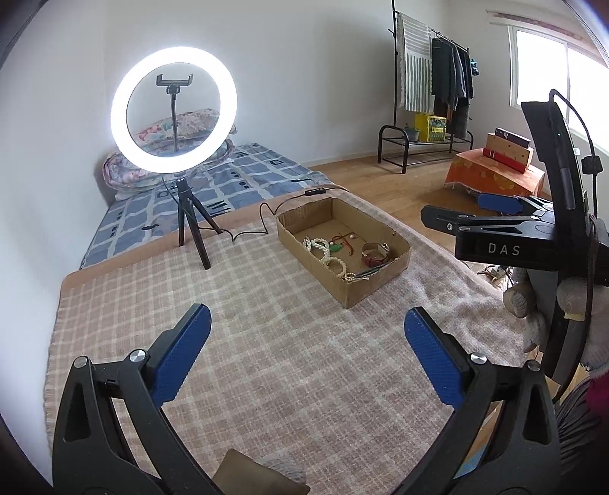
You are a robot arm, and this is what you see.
Q1. Find the distance between the spot at 222,93 and the camera.
(1) 19.5 cm
(2) 36.1 cm
A1. 2

Q2. Find the distance between the spot at 198,366 and the spot at 295,407.
(1) 15.9 cm
(2) 7.3 cm
A2. 1

Q3. Compute the depth of the spot at 365,185 in camera coordinates.
(1) 161.3 cm
(2) 294.8 cm
A3. 1

Q4. Using depth, how far is the spot at 345,259 from the spot at 365,185?
(1) 84.4 cm
(2) 189.2 cm
(3) 126.4 cm
(4) 283.1 cm
A4. 3

Q5. How far is the spot at 198,366 from me, looking through this camera?
(1) 68.3 cm
(2) 44.8 cm
(3) 29.4 cm
A5. 3

Q6. Give me the depth of the spot at 345,259.
(1) 96.8 cm
(2) 47.7 cm
A6. 2

Q7. the spot at 485,111 or the spot at 295,407 nearer to camera
(1) the spot at 295,407
(2) the spot at 485,111
A7. 1

Q8. What's the depth to the spot at 422,121?
(1) 182.2 cm
(2) 323.2 cm
(3) 102.7 cm
(4) 57.9 cm
A8. 1

